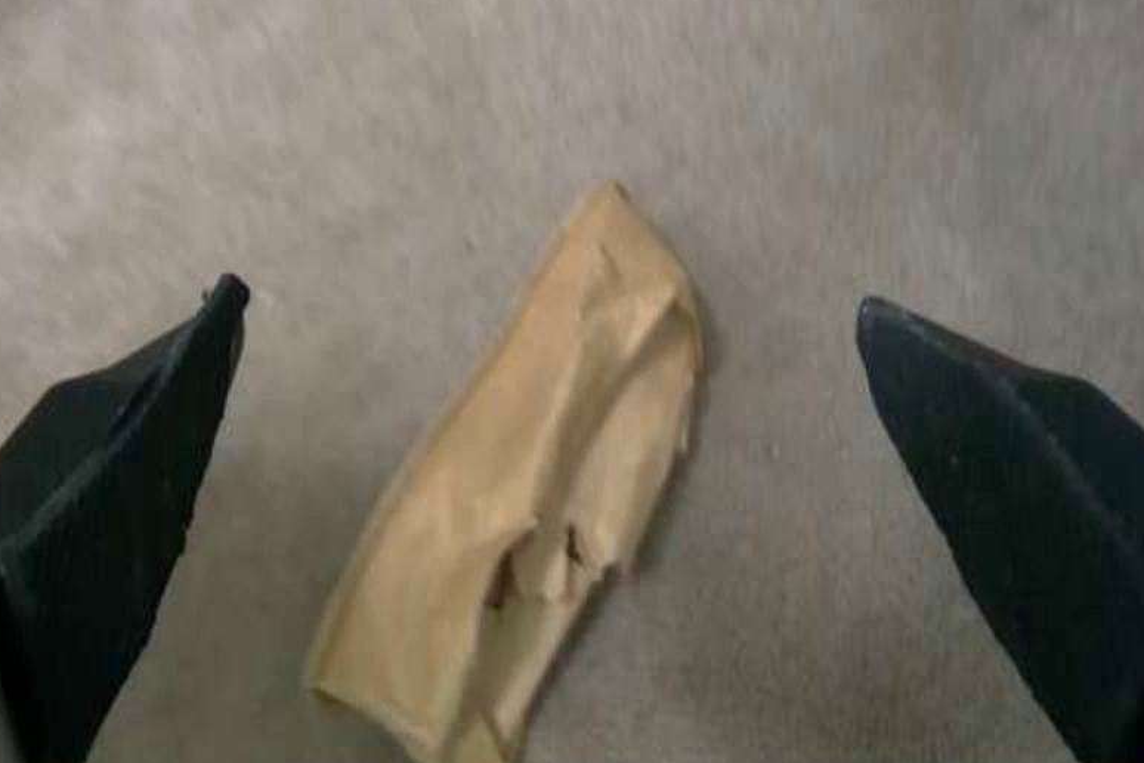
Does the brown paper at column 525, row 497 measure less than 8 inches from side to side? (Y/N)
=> Y
